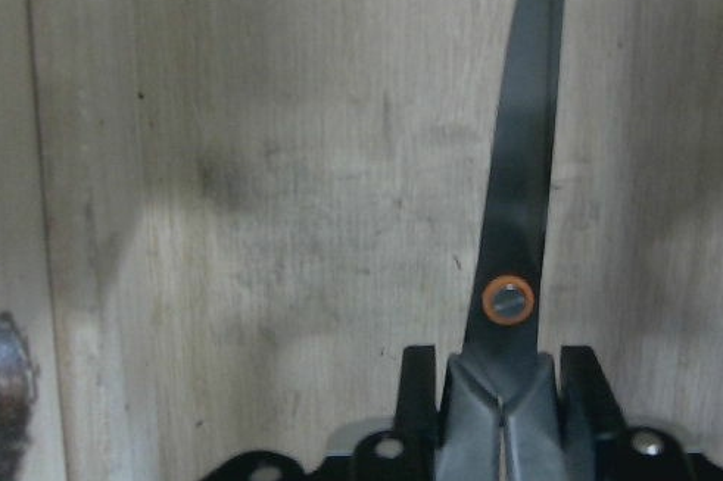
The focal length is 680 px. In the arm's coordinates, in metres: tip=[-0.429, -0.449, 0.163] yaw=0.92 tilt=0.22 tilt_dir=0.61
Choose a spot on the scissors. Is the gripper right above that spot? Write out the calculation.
Scissors: at (526, 171)
Going straight down, the gripper lands at: (496, 389)
Offset right in the picture ≈ 0.002 m
Offset up in the picture ≈ 0.055 m
Picture right, in the arm's axes = (cos(yaw), sin(yaw)) = (cos(0.92), sin(0.92)) = (0.606, 0.796)
Picture up, in the arm's axes = (-sin(yaw), cos(yaw)) = (-0.796, 0.606)
Move = offset right × picture right + offset up × picture up = 0.002 × (0.606, 0.796) + 0.055 × (-0.796, 0.606) = (-0.043, 0.035) m
Goal = tip + move = (-0.429, -0.449) + (-0.043, 0.035) = (-0.472, -0.414) m
Length of the move = √((-0.043)² + 0.035²) = 0.055 m
Lined up (within 0.02 m)? 0.055 ≥ 0.02, so no
